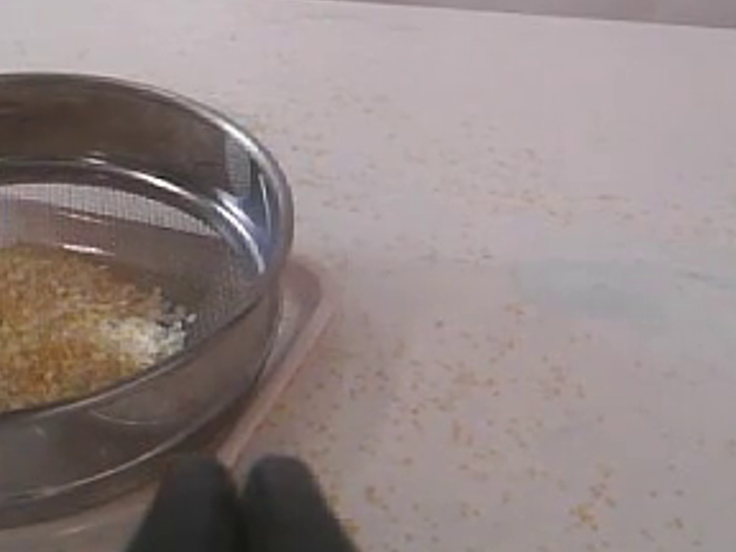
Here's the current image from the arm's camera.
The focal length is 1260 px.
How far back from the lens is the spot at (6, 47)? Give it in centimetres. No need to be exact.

68

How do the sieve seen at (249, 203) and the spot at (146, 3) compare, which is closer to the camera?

sieve seen at (249, 203)

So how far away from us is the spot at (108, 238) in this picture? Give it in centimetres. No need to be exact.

49

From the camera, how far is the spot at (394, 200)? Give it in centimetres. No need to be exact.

54

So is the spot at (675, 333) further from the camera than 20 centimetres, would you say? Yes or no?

yes

